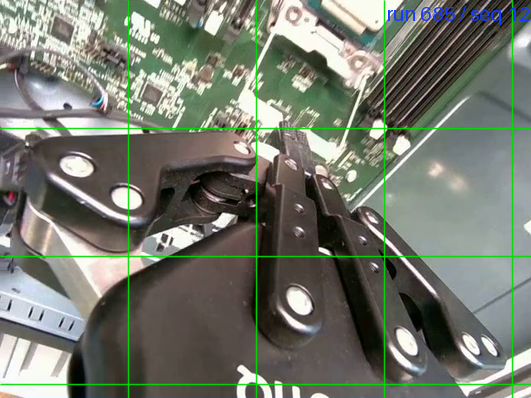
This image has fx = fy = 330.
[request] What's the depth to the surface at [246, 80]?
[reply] 20.8 cm
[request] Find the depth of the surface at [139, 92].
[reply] 21.2 cm
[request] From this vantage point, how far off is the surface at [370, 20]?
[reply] 18.0 cm
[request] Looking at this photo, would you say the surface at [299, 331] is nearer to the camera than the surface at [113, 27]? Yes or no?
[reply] yes
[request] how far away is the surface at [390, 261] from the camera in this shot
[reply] 11.3 cm
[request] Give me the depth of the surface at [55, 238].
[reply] 7.0 cm
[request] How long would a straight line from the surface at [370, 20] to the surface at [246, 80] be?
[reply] 7.9 cm
